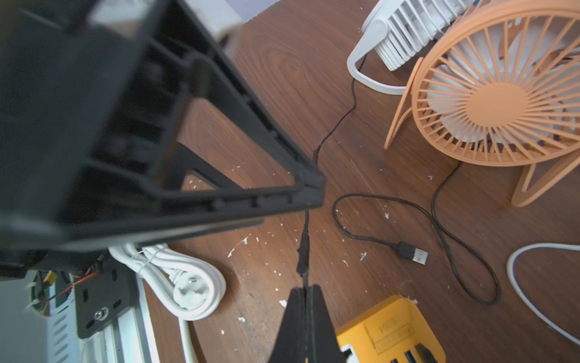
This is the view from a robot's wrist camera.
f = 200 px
> What is the depth value of the surface at column 350, row 181? Use mm. Tell me briefly.
About 246 millimeters from the camera.
> What is the depth value of the surface at column 373, row 29? Use mm. Tell me briefly.
About 226 millimeters from the camera.
> What is the depth value of the surface at column 207, row 256? Use mm. Tell me briefly.
About 251 millimeters from the camera.
> What is the depth value of the surface at column 460, row 96? Use mm. Tell me briefly.
About 174 millimeters from the camera.
> What is the depth value of the surface at column 370, row 234? Use mm. Tell me briefly.
About 219 millimeters from the camera.
> What is the depth value of the surface at column 512, row 193? Use mm. Tell me briefly.
About 207 millimeters from the camera.
